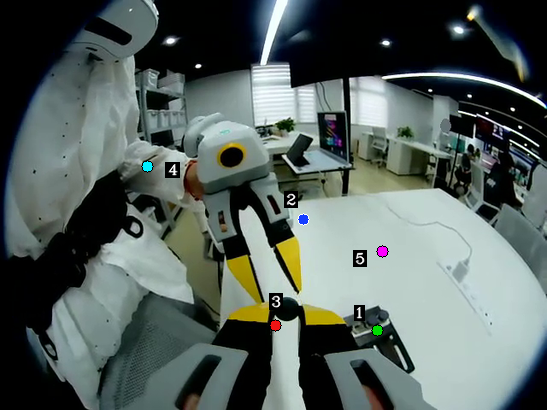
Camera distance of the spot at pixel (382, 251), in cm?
43.1
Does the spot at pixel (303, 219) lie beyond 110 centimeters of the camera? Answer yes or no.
no
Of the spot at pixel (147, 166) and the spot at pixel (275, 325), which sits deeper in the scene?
spot at pixel (275, 325)
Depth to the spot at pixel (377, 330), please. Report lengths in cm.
21.7
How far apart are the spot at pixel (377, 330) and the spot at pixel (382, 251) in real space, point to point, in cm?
26.0
